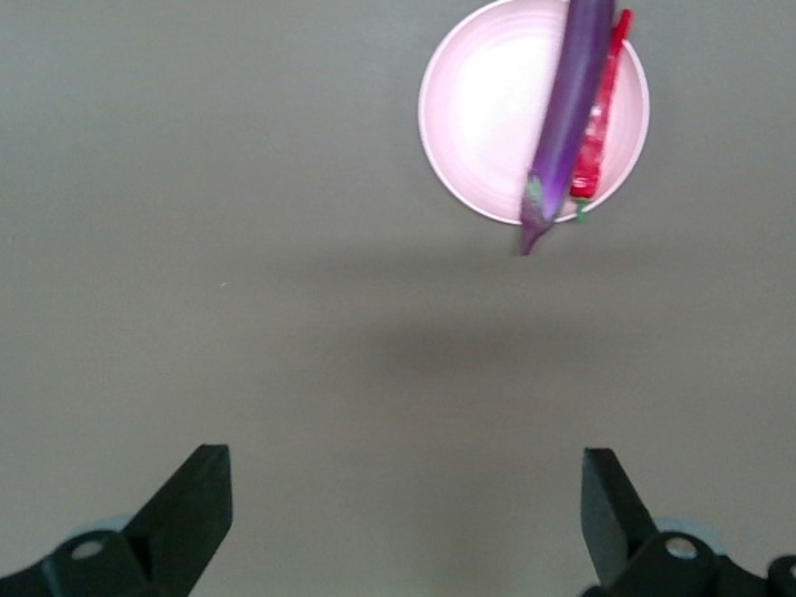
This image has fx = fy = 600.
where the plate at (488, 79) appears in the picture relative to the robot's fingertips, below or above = Above.
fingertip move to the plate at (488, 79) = Right: 2in, up: 7in, forward: 15in.
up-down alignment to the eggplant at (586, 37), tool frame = Up: 8in.
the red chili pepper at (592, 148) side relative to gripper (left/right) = Right.
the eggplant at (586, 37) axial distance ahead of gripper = 13in.
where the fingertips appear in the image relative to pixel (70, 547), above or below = Above.
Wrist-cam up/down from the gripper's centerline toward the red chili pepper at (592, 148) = Up.
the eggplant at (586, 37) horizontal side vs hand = Right.
